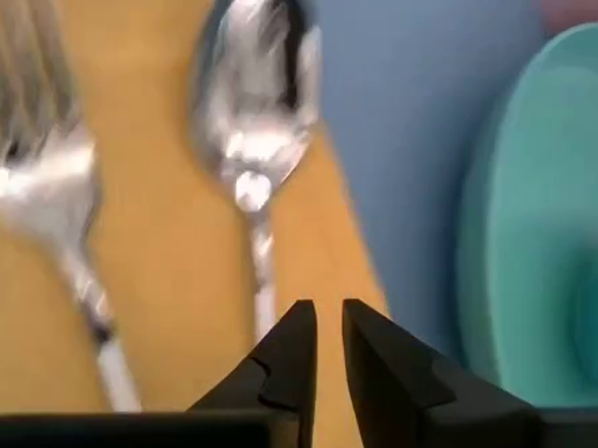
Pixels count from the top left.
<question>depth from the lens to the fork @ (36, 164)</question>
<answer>about 10.9 cm</answer>
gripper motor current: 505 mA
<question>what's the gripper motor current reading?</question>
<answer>The gripper motor current is 505 mA.</answer>
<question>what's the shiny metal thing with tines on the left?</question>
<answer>a fork</answer>
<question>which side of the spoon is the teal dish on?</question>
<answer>the right side</answer>
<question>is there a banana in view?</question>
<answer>No, there's no banana in view.</answer>
